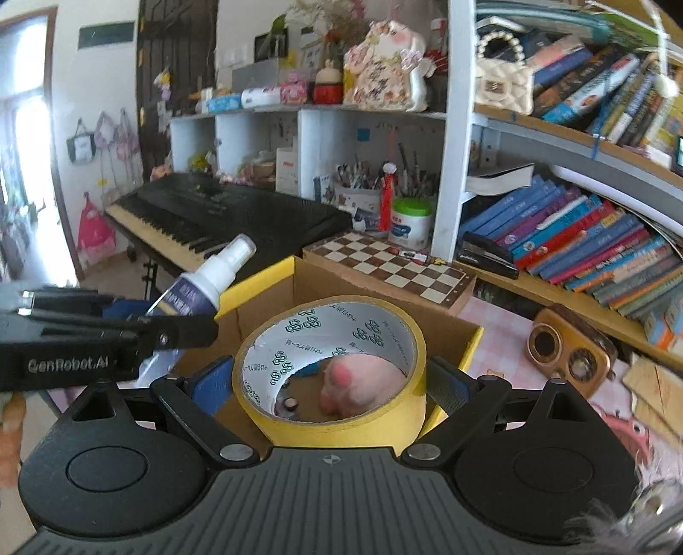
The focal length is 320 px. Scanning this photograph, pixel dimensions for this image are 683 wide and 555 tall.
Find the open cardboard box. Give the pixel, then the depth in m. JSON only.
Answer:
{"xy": [465, 337], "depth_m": 0.282}

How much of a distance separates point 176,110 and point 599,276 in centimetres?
200.6

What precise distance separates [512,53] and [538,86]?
7.1 centimetres

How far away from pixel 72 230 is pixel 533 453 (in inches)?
103.54

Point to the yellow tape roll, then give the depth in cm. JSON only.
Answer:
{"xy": [331, 366], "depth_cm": 29.2}

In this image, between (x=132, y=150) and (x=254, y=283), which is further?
(x=132, y=150)

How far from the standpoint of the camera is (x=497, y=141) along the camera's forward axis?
632mm

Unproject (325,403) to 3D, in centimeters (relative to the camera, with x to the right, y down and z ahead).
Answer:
(-0.5, 12.6, 31.8)

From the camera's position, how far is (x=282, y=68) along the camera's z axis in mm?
893

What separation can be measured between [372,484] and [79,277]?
106.75 inches

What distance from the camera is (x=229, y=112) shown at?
2.890ft

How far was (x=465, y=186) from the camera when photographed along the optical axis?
492 mm

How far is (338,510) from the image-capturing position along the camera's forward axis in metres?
0.041

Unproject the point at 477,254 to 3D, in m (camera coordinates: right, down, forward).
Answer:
(0.277, -0.056, 0.554)

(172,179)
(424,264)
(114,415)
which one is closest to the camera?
(114,415)

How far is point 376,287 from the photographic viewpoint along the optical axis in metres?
0.471

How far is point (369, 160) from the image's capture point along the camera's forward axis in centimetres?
87.2

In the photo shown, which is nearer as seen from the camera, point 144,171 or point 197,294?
point 197,294

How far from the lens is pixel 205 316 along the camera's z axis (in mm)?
168
